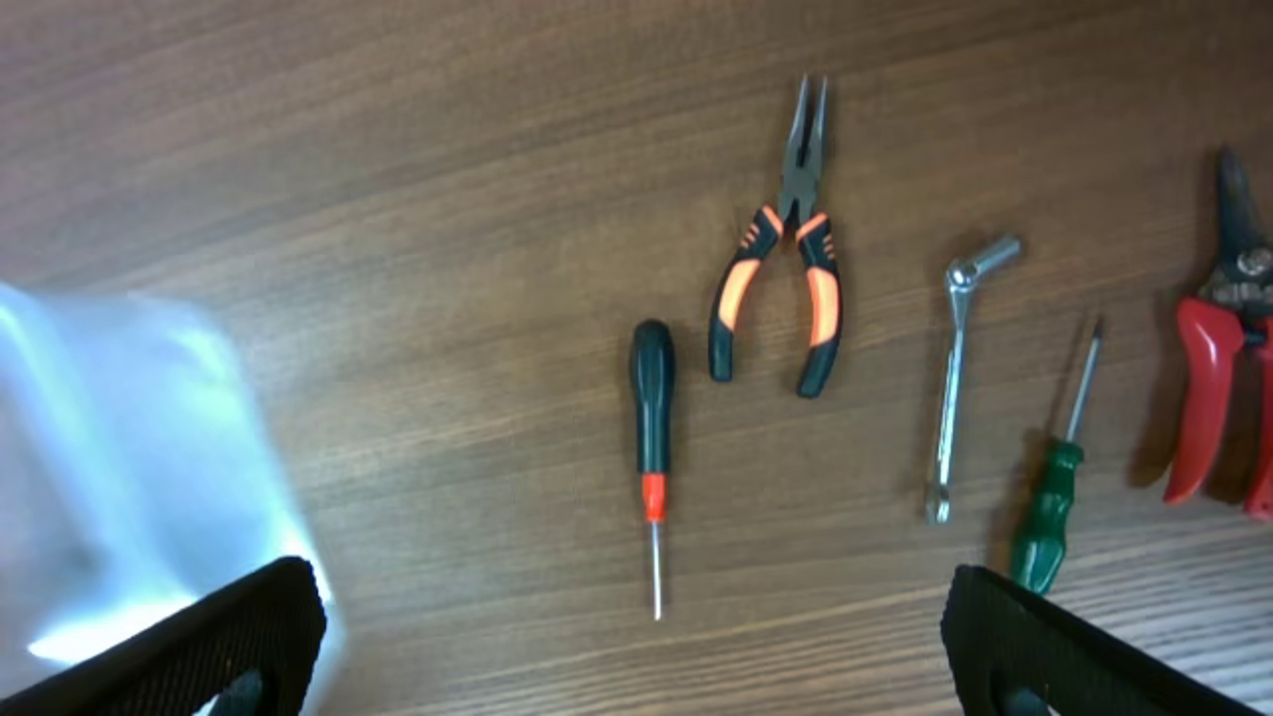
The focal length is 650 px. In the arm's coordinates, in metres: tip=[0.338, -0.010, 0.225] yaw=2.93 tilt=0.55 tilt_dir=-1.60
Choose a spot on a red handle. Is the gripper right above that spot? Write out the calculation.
Red handle: pixel (1208, 327)
Where the gripper would land: (683, 476)
Error right in the image ≈ 0.239 m
Error up in the image ≈ 0.072 m
Image right, in the arm's axes = (cos(yaw), sin(yaw)) = (cos(2.93), sin(2.93)) = (-0.978, 0.210)
Image up, in the arm's axes = (-sin(yaw), cos(yaw)) = (-0.210, -0.978)
Move = error right × image right + error up × image up = 0.239 × (-0.978, 0.210) + 0.072 × (-0.210, -0.978) = (-0.249, -0.020) m
Target = tip + move = (0.338, -0.010) + (-0.249, -0.020) = (0.089, -0.030) m
Distance to move = √((-0.249)² + (-0.020)²) = 0.250 m
Lined up (within 0.02 m)? 0.250 ≥ 0.02, so no
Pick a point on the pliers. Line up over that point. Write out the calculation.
Pliers: pixel (792, 215)
Where the gripper would land: (683, 476)
Error right in the image ≈ 0.057 m
Error up in the image ≈ 0.134 m
Image right, in the arm's axes = (cos(yaw), sin(yaw)) = (cos(2.93), sin(2.93)) = (-0.978, 0.210)
Image up, in the arm's axes = (-sin(yaw), cos(yaw)) = (-0.210, -0.978)
Move = error right × image right + error up × image up = 0.057 × (-0.978, 0.210) + 0.134 × (-0.210, -0.978) = (-0.084, -0.119) m
Target = tip + move = (0.338, -0.010) + (-0.084, -0.119) = (0.254, -0.129) m
Distance to move = √((-0.084)² + (-0.119)²) = 0.146 m
Lined up before the move (within 0.02 m)? 0.146 ≥ 0.02, so no
